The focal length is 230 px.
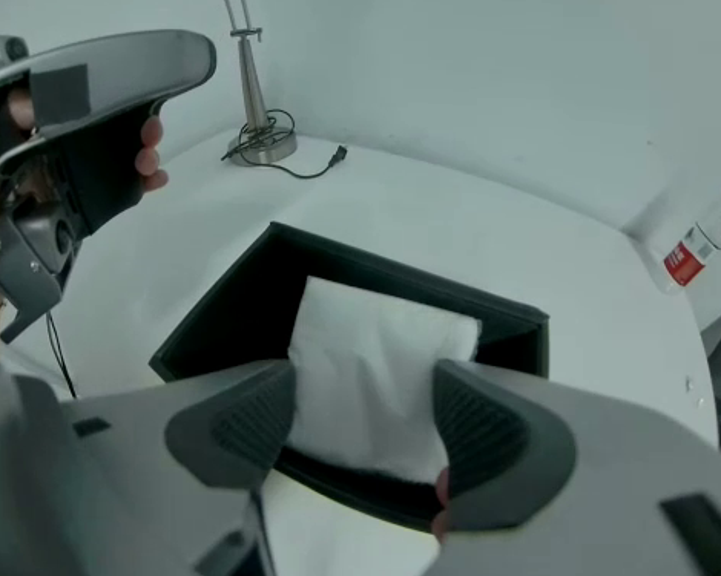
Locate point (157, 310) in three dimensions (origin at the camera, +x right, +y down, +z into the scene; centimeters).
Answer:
(-24.2, 3.6, 22.8)

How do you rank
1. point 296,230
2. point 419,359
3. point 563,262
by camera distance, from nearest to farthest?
point 419,359 → point 296,230 → point 563,262

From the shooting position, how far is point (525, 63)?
0.205 m

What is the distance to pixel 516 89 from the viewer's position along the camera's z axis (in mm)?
243

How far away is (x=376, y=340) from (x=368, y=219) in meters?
0.235

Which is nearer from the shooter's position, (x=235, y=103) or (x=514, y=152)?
(x=514, y=152)

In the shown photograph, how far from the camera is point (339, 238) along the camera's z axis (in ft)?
0.950

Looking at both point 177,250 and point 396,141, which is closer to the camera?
point 177,250

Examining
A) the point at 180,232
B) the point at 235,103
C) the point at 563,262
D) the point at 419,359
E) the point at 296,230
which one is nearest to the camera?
the point at 419,359

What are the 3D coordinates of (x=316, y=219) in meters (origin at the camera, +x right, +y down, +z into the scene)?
(-0.061, -0.094, 0.309)

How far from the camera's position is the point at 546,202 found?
33.3 centimetres

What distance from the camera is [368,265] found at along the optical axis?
0.479ft

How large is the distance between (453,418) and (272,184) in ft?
1.325

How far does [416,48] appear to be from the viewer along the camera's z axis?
0.258m

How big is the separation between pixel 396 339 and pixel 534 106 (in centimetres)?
43.0

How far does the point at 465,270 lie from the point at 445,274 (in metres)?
0.027

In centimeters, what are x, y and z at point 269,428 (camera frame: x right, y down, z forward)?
(-3.4, 5.4, 8.1)

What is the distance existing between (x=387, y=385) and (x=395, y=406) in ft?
0.033

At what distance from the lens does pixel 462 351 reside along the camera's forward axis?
0.103 metres

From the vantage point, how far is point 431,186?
35.4cm

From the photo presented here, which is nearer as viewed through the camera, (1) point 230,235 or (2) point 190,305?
(2) point 190,305

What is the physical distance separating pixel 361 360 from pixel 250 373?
4.6 centimetres

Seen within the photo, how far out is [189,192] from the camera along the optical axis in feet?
1.156
